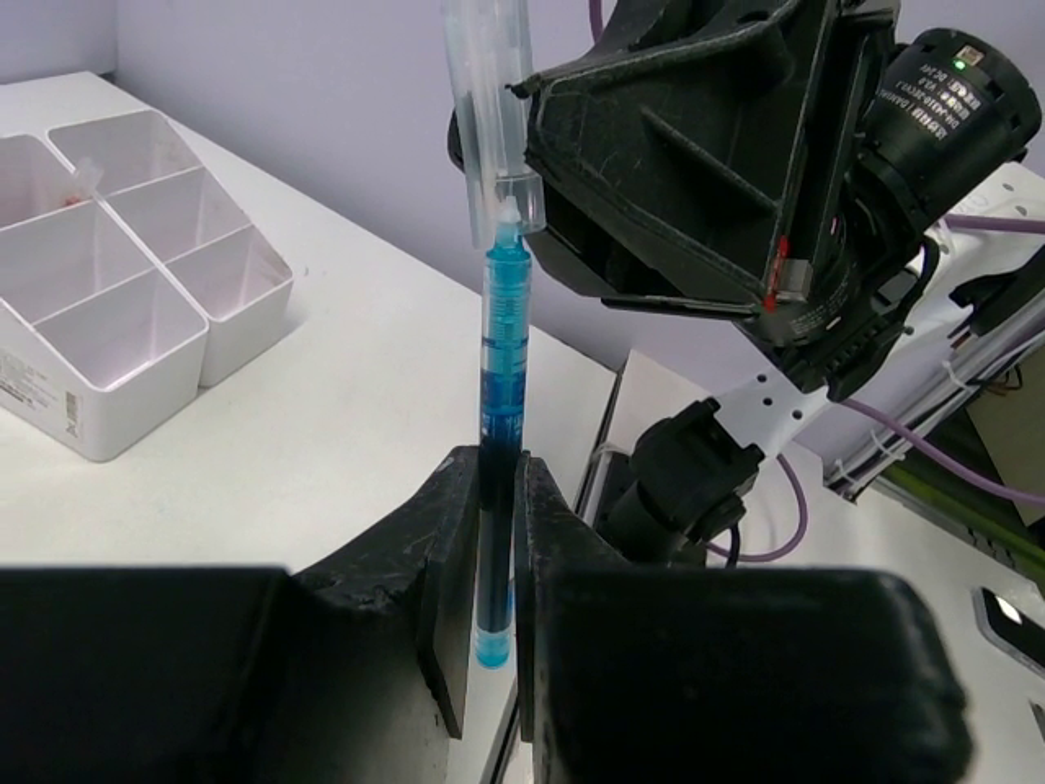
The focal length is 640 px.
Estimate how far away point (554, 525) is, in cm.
9.8
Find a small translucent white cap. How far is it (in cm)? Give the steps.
Position in the image: (487, 31)
Endpoints: (459, 124), (526, 118)
Apparent size = sqrt((526 - 459)^2 + (124 - 118)^2) = 67 px
True size ≈ 1.2 cm
Distance from the camera = focal length * true size / apparent size = 640 * 1.2 / 67 = 11.5 cm
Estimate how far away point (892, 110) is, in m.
0.23
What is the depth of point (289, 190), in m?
0.73
